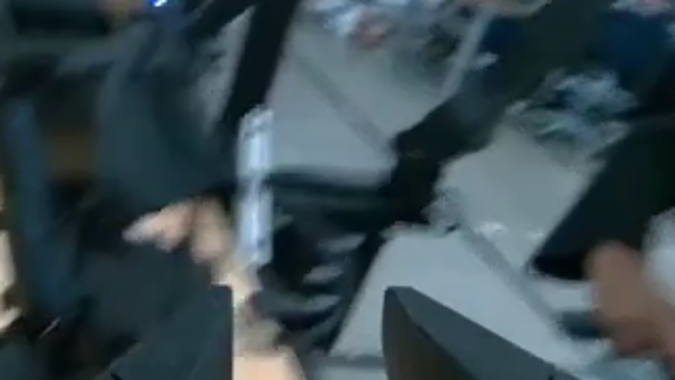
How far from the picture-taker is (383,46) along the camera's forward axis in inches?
214.00

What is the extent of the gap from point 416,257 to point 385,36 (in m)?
2.95

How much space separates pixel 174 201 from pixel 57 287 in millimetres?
84

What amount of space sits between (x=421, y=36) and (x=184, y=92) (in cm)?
513.3

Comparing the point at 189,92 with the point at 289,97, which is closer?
the point at 189,92

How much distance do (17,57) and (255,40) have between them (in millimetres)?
369

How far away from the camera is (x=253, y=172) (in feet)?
2.13

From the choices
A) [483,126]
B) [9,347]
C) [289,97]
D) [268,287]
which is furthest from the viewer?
[289,97]

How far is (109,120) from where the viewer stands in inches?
10.39

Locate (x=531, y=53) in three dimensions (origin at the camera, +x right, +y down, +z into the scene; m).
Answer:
(0.202, -0.145, 0.750)

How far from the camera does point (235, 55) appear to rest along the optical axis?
645 millimetres

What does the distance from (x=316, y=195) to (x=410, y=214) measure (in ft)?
0.42

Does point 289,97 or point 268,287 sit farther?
point 289,97

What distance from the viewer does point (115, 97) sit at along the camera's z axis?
26.6cm

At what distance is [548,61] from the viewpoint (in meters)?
0.75

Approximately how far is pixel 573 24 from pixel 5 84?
0.60 meters

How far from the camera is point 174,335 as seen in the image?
85 mm

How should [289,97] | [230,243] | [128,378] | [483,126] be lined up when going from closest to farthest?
[128,378], [230,243], [483,126], [289,97]

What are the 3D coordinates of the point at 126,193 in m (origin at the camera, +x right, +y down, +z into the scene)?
(-0.088, 0.001, 0.272)

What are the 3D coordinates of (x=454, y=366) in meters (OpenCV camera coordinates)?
(0.013, 0.020, 0.079)

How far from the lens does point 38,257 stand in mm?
316

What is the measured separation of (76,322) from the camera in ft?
1.07

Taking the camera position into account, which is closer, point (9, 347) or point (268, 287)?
point (9, 347)
